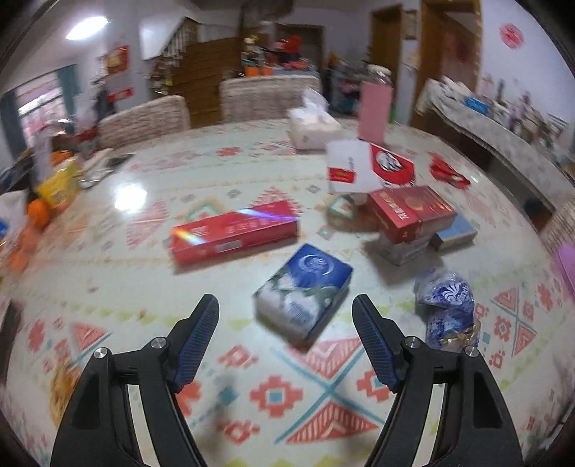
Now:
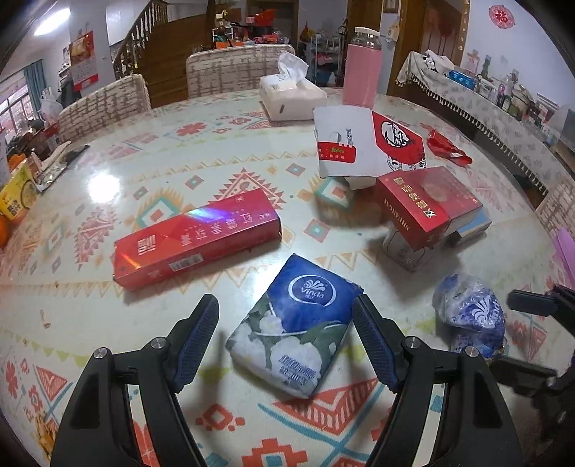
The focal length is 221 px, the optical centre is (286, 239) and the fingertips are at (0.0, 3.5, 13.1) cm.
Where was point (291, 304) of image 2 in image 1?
[300, 271]
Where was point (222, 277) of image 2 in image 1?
[254, 258]
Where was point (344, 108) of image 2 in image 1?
[348, 142]
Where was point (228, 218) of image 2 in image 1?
[261, 218]
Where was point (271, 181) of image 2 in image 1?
[294, 197]
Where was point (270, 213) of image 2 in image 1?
[291, 216]
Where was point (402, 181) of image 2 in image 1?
[386, 195]
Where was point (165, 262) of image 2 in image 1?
[213, 244]
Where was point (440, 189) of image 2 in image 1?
[418, 201]
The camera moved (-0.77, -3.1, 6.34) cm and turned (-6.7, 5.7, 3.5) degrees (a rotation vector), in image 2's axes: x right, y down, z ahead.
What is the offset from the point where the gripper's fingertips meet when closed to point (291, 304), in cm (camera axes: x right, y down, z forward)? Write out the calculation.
Match in image 1: (300, 271)
Lens distortion: small
Corrected for the turn = (300, 271) rotated by (6.7, -5.7, -3.5) degrees = (279, 245)
Shift in y = 245 - 304 = -59 px
Pixels from centre = 245 - 239 = 6 px
Depth = (focal length * move down - pixels from centre * move ahead) / shift = (221 * (-3.1) - 6 * 6.34) / (-59) = (-685.1 - 38.04) / (-59) = -723.14 / (-59) = 12.3 cm
Right of the camera: about 0.3 cm
Down from the camera: about 3.8 cm
From the fingertips = (right, down, depth) - fingertips = (0.3, 3.8, 12.3) - (0.0, 3.5, 13.1) = (0.3, 0.3, -0.8) cm
Is that point where the fingertips would close? yes
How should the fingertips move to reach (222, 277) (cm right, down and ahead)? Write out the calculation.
Match in image 1: (254, 258)
Lens distortion: small
Corrected for the turn = (254, 258) rotated by (6.7, -5.7, -3.5) degrees = (232, 235)
Shift in y = 235 - 277 = -42 px
Pixels from centre = 235 - 239 = -4 px
Depth = (focal length * move down - pixels from centre * move ahead) / shift = (221 * (-3.1) - (-4) * 6.34) / (-42) = (-685.1 - (-25.36)) / (-42) = -659.74 / (-42) = 15.7 cm
Right of the camera: about -4.7 cm
Down from the camera: about 2.8 cm
From the fingertips = (right, down, depth) - fingertips = (-4.7, 2.8, 15.7) - (0.0, 3.5, 13.1) = (-4.7, -0.7, 2.6) cm
Is that point where the fingertips would close? no
